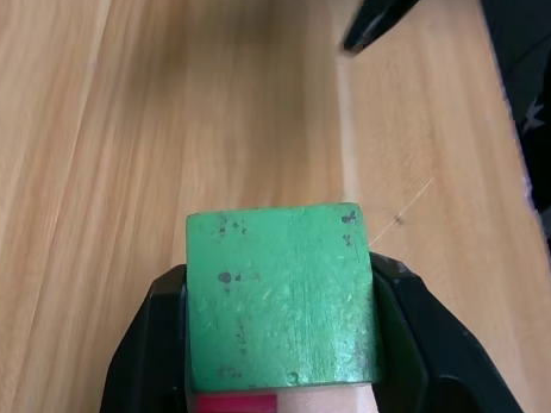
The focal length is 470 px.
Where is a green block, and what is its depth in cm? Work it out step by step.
Pixel: (282, 295)
Edge pixels: (187, 304), (373, 291)
Apparent size = √((373 − 187)² + (304 − 291)²) = 186 px
Actual size ≈ 4.0 cm
Depth = focal length × actual size / apparent size = 470 × 4.0 / 186 = 10.1 cm
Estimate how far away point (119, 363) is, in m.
0.090
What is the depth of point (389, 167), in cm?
23.6
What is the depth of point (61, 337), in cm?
20.1
